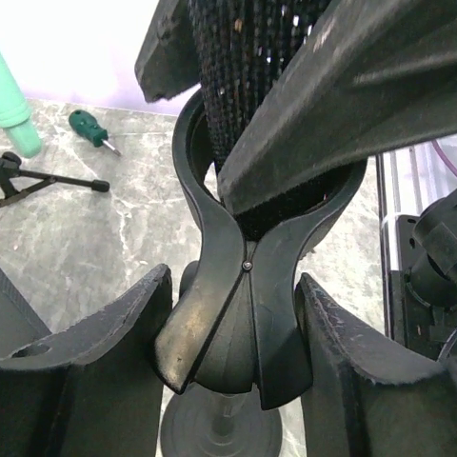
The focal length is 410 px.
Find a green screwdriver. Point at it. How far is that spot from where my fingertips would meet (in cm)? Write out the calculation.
Where the fingertips would meet: at (238, 279), depth ≈ 14.9 cm
Green screwdriver: at (90, 127), depth ≈ 57.3 cm
Ahead = object depth - fingertip depth = 57.3 - 14.9 = 42.4 cm
Right of the fingertips ≈ -22.3 cm
Down from the fingertips ≈ -16.3 cm
Total distance = √(ahead² + right² + down²) = √(42.4² + (-22.3)² + (-16.3)²) = 50.6 cm
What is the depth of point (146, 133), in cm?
60.4
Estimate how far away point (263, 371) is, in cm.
10.5
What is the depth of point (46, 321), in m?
0.431
